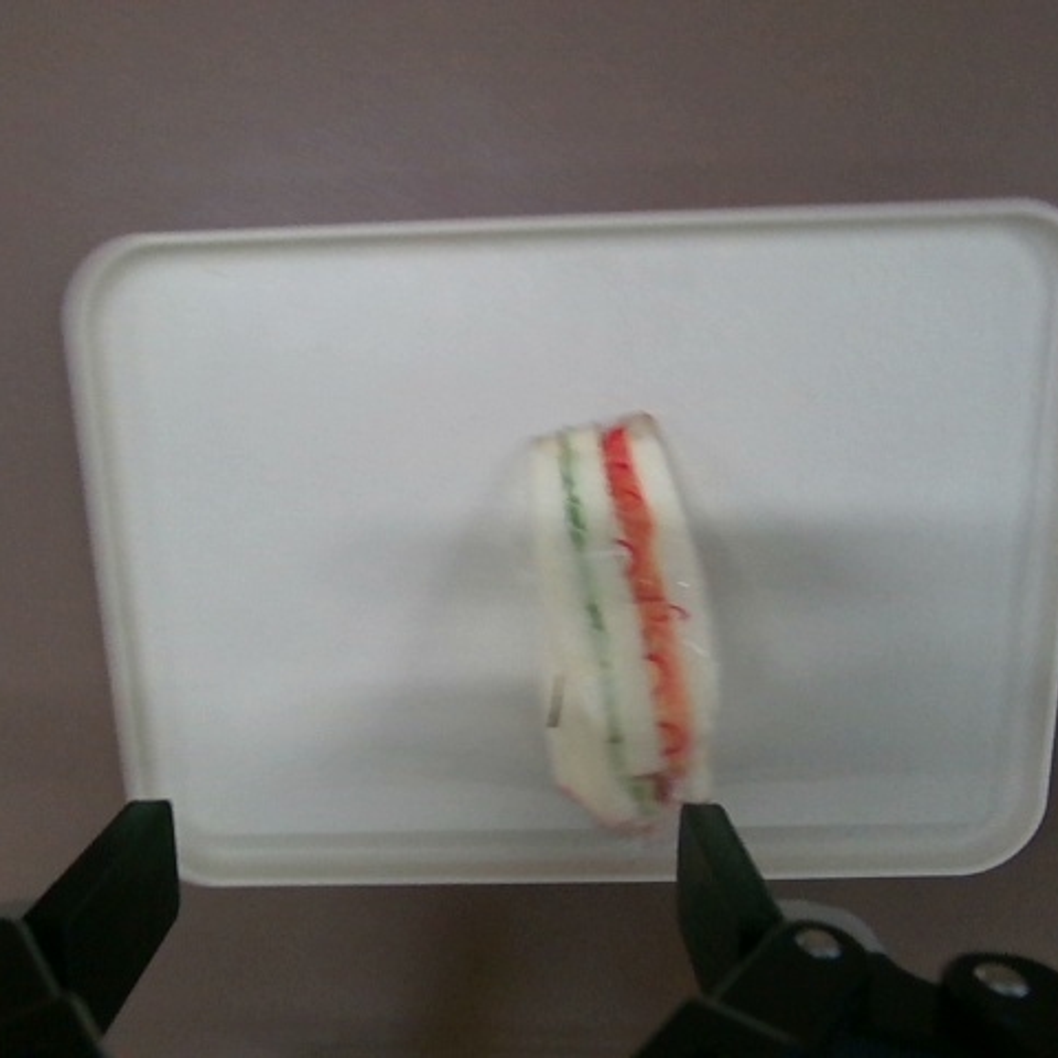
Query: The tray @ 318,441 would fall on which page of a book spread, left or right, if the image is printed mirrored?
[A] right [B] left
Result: A
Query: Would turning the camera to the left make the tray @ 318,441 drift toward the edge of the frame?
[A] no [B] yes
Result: A
